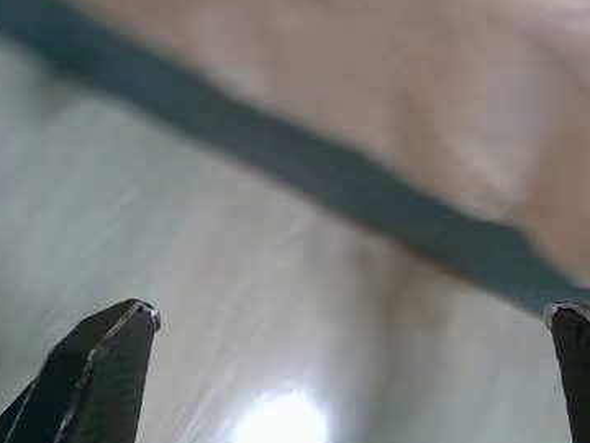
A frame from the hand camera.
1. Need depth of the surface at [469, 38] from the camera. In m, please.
roughly 0.424 m
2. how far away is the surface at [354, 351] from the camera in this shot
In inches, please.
roughly 29.9 in
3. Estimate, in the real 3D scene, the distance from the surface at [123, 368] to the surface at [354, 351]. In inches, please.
roughly 27.1 in
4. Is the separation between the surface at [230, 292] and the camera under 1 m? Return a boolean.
true
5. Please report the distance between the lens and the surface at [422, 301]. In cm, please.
roughly 79.4 cm
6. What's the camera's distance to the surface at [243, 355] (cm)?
roughly 72.7 cm
